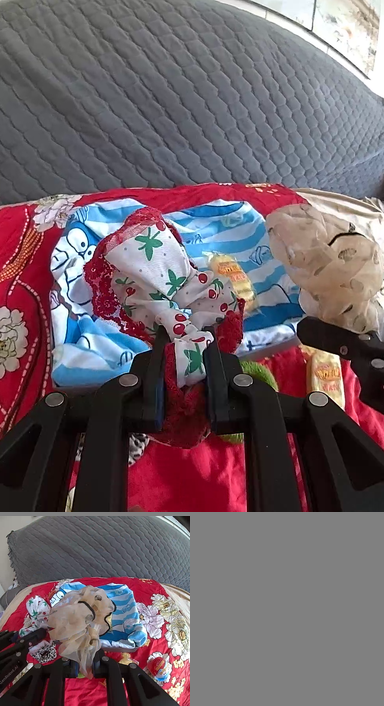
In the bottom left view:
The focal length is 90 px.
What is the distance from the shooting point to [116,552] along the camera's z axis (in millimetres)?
455

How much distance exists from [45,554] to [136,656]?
0.714 metres

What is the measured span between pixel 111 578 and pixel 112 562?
135mm

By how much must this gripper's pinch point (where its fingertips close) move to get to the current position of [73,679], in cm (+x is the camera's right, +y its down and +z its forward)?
(-3.6, 11.6, 3.9)

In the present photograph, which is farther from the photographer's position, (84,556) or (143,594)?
(84,556)

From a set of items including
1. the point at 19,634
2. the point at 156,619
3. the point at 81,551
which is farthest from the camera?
the point at 81,551

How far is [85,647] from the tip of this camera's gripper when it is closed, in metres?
0.057

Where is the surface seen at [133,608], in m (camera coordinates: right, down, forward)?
(0.113, -0.010, 0.246)

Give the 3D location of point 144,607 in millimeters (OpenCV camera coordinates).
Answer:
(188, -17, 304)

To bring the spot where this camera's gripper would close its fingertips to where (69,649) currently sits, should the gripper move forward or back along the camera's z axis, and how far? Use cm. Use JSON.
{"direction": "back", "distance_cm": 5.8}

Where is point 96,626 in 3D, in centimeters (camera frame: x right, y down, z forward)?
(0.1, 1.5, 8.3)

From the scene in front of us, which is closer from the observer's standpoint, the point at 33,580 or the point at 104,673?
the point at 104,673

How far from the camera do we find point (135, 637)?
6.63 inches

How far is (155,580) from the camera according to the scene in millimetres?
520

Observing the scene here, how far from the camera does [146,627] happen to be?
0.246 metres

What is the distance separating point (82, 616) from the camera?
6.8 cm

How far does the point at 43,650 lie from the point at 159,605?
17.46 inches

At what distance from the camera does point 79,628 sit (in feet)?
0.216

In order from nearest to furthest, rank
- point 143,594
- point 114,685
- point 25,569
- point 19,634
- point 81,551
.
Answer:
point 114,685, point 19,634, point 143,594, point 81,551, point 25,569

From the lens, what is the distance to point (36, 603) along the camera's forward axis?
0.412 feet

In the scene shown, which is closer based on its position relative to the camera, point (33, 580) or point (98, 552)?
point (98, 552)

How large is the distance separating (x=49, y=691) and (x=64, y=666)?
32mm

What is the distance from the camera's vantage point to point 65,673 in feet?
0.190

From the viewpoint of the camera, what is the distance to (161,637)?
0.211 metres

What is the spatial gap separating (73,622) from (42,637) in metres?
0.090

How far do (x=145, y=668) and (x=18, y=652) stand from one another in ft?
0.829

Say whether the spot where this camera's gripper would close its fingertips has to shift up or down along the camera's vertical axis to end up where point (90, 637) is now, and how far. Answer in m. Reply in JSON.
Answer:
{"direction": "up", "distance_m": 0.024}
